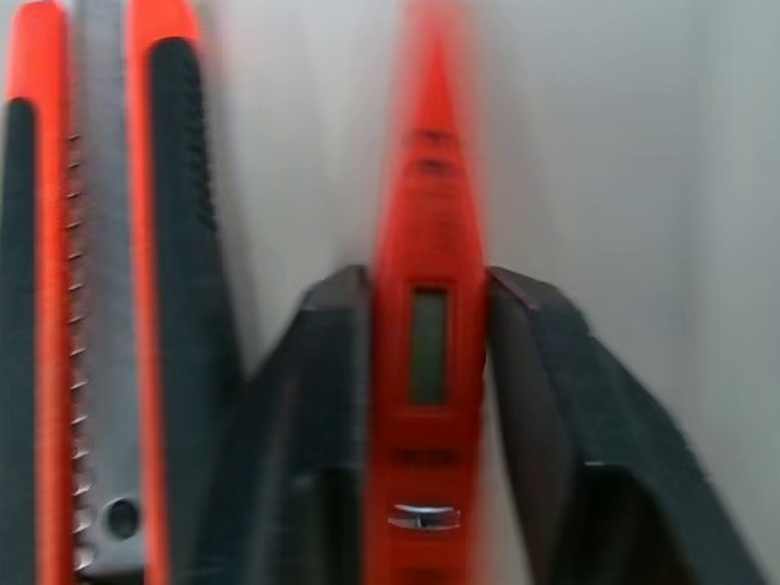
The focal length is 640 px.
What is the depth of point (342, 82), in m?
0.105
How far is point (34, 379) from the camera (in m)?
0.087
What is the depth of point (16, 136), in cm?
9.5
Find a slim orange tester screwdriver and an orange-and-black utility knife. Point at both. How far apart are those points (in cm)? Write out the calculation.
Slim orange tester screwdriver: pixel (424, 221), depth: about 9.0 cm
Orange-and-black utility knife: pixel (104, 270), depth: about 9.4 cm
Gap in the image plane: about 4.8 cm
Depth gap = 9.4 - 9.0 = 0.4 cm
Total distance = sqrt(gap in the image plane^2 + depth gap^2) = sqrt(4.8^2 + 0.4^2) = 4.8 cm
